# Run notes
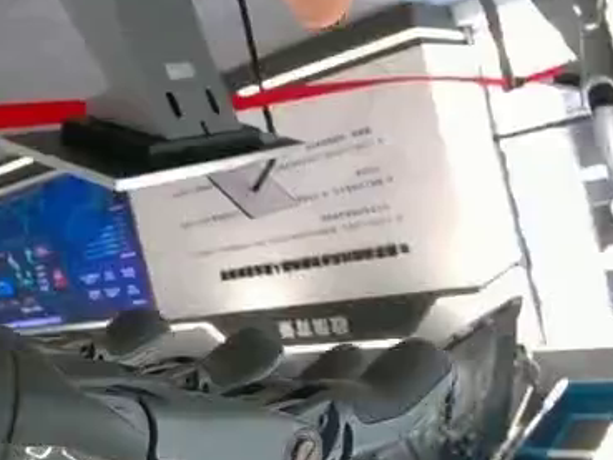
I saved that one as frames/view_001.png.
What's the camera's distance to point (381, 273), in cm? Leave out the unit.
596

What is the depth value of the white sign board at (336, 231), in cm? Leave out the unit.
607

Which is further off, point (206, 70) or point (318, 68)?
point (318, 68)

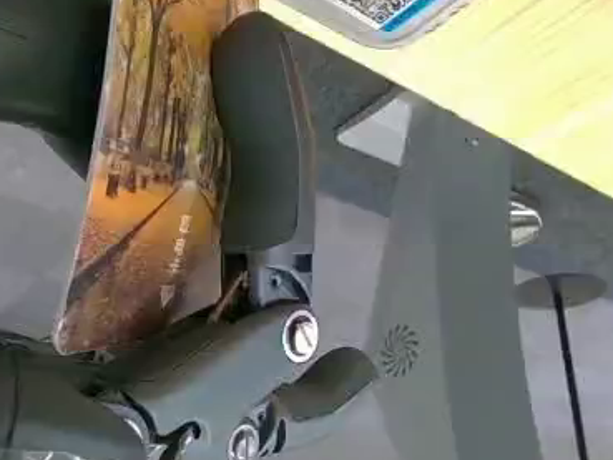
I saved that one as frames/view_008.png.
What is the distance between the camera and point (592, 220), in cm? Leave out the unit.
200

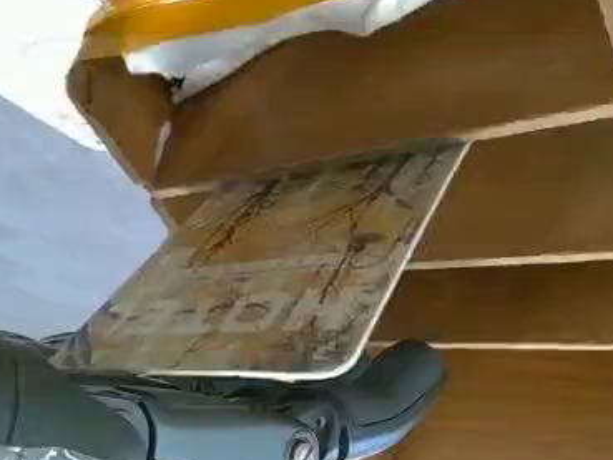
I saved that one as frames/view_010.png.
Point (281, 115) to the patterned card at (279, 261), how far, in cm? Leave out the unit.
4

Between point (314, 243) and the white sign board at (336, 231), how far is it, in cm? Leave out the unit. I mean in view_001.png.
23

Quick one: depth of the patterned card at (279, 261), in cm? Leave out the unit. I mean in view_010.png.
11

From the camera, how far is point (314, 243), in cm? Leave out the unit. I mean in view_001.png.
618

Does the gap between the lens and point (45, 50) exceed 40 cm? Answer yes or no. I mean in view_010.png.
No

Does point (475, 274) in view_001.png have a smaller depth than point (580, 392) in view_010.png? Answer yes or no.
No

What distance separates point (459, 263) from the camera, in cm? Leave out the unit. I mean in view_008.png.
130

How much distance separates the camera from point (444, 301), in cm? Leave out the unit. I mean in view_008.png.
124

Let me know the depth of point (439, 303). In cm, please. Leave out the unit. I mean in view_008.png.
123

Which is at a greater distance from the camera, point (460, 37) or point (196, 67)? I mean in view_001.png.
point (460, 37)

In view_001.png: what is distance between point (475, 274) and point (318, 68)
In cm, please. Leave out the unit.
204

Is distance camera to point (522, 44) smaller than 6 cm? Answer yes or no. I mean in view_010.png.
No

